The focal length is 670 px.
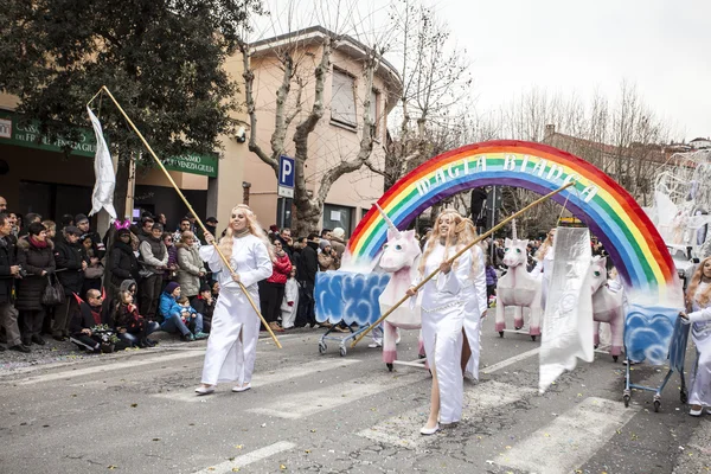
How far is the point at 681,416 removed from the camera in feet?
23.3

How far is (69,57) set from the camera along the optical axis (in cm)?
1128

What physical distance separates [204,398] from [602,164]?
90.1ft

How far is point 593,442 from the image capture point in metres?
5.83

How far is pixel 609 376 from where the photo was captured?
9102mm

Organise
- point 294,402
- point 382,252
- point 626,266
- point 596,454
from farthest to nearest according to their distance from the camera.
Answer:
point 382,252 → point 626,266 → point 294,402 → point 596,454

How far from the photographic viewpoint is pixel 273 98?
883 inches

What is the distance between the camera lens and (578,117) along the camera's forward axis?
3016 cm

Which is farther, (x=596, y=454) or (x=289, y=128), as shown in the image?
(x=289, y=128)

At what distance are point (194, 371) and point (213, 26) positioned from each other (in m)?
6.77

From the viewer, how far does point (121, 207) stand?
1216 centimetres

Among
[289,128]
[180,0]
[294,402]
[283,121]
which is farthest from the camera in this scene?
[289,128]

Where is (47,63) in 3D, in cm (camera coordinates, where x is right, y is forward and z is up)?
(-529, 1147, 299)

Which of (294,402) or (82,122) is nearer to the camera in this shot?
(294,402)

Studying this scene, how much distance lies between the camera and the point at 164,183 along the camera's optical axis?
62.6 ft

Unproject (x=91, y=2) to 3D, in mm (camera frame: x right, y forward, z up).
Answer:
(-4353, 11008, 3864)

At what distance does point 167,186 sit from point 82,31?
341 inches

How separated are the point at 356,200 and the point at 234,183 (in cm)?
685

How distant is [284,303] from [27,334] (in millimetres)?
4651

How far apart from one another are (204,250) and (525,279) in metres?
7.05

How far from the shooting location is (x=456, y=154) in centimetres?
955

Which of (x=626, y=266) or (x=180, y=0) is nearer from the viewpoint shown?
(x=626, y=266)

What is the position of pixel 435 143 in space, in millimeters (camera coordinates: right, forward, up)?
(2733, 22781, 3178)
